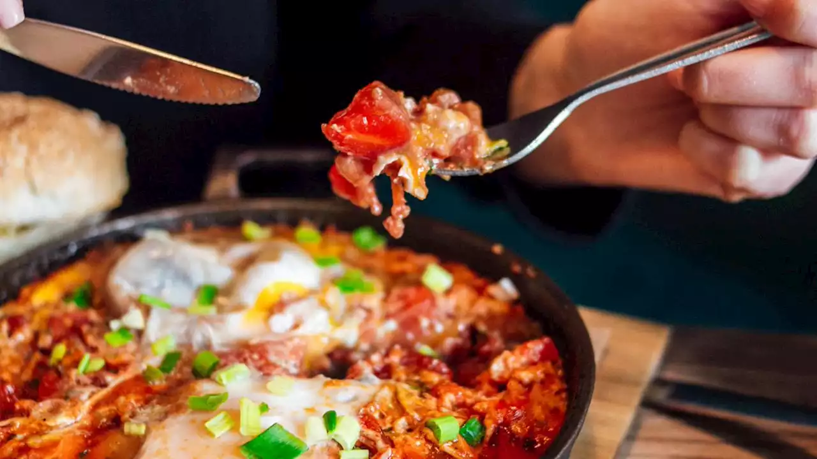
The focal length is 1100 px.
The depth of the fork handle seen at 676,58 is 0.477 meters.
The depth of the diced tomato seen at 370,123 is 0.471 meters.
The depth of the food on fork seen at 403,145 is 0.480 meters.
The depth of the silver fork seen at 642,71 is 0.479 meters.
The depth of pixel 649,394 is 0.553 meters.
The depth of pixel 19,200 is 0.577 meters.
